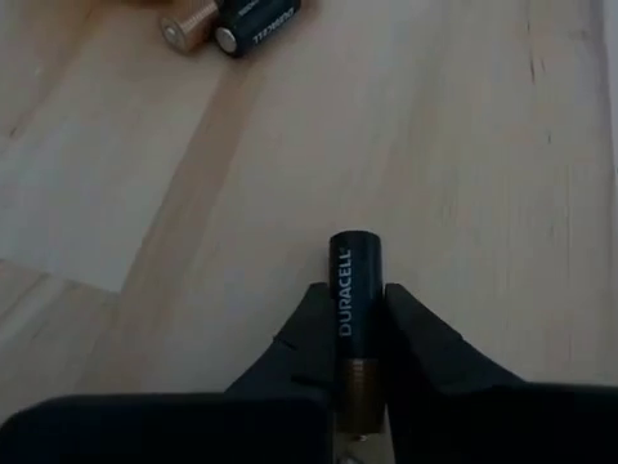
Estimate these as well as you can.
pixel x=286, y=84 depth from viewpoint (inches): 5
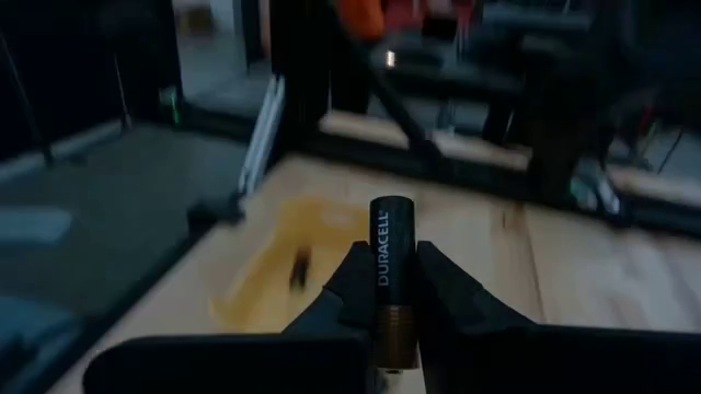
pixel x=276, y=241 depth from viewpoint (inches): 13
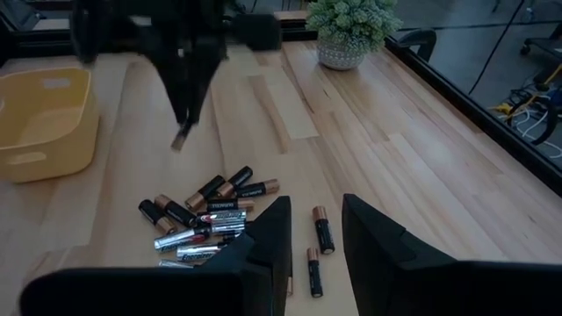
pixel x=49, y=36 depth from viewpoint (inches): 21
